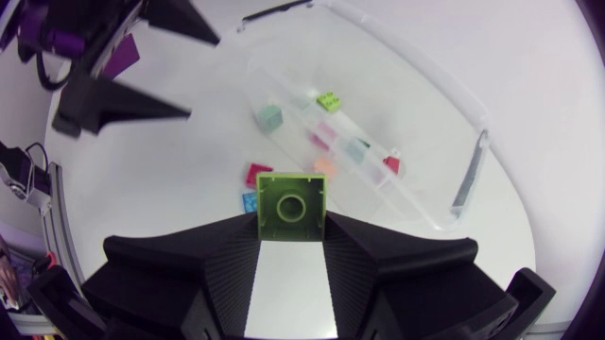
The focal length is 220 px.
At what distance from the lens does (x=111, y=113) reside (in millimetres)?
100

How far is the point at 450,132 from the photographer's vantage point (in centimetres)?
22.8

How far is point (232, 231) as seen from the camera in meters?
0.064

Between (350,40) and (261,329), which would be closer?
(261,329)

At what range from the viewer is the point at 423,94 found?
0.770 feet

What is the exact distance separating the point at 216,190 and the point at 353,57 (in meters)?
0.279

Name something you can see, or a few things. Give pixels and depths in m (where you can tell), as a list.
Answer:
- green brick (292, 205): 0.102 m
- clear plastic container (415, 142)
- small lime brick (329, 99): 0.354 m

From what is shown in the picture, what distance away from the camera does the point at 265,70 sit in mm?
163

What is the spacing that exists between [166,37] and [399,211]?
67.3 centimetres

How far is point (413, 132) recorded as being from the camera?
0.921ft

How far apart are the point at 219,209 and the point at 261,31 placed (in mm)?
240

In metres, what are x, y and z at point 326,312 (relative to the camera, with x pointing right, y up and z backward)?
(0.044, -0.206, -0.234)

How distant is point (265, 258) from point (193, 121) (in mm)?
256

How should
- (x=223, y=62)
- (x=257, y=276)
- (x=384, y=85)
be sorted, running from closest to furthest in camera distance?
(x=257, y=276)
(x=384, y=85)
(x=223, y=62)

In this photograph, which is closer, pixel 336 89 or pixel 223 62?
pixel 336 89

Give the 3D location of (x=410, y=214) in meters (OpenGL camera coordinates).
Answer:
(0.079, -0.038, -0.128)

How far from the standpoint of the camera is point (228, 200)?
0.292 meters

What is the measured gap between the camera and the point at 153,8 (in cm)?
11.9
